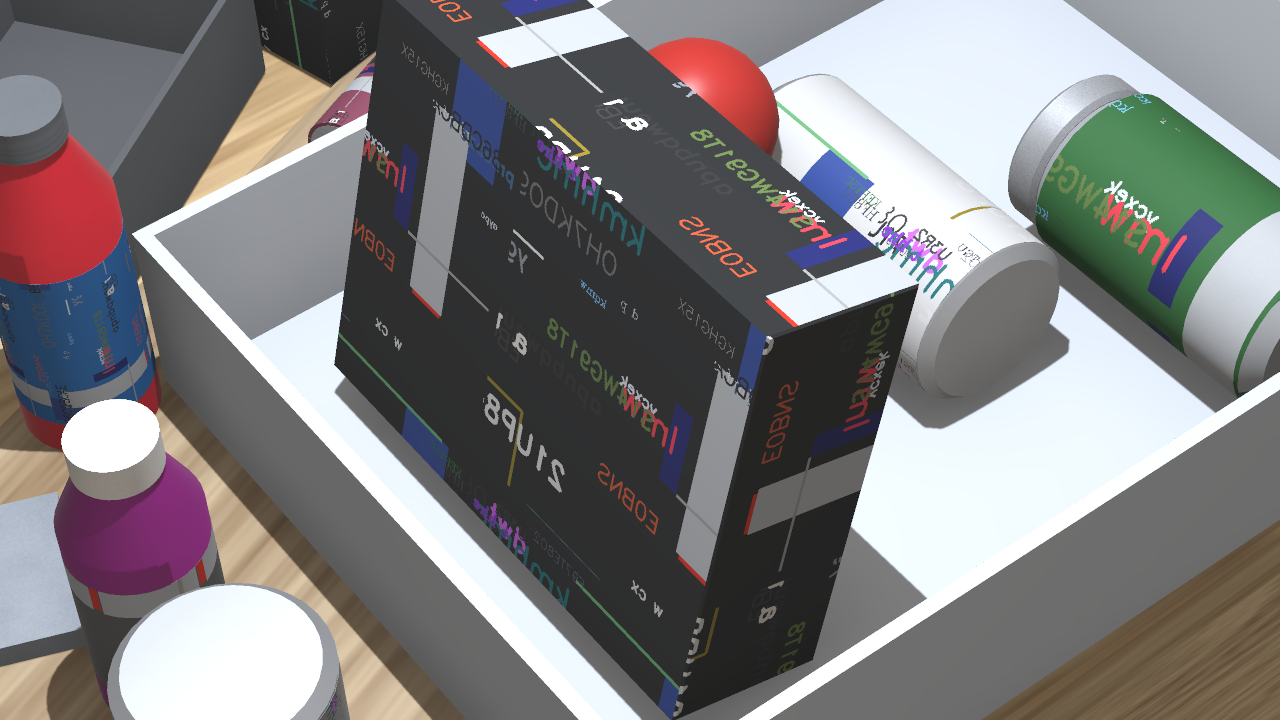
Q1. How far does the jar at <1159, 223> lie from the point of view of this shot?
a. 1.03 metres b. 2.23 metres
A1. a. 1.03 metres

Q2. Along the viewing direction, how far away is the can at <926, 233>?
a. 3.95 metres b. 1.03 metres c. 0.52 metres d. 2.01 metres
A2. b. 1.03 metres

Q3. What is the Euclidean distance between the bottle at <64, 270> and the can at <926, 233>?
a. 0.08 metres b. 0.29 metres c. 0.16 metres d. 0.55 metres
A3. b. 0.29 metres

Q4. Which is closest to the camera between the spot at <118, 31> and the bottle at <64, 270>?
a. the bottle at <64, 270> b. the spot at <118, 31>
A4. a. the bottle at <64, 270>

